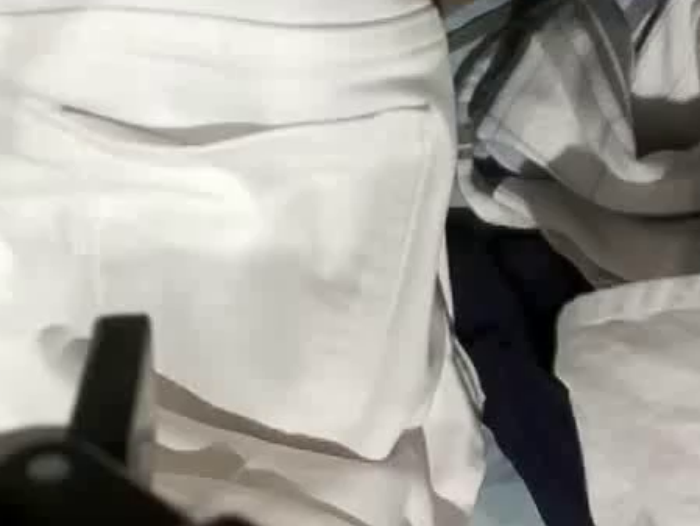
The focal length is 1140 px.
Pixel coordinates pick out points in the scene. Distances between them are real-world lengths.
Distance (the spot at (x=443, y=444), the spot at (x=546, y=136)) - 13.2 centimetres
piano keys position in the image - not in this picture
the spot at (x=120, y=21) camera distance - 33.1 centimetres
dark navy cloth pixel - (x=530, y=384)
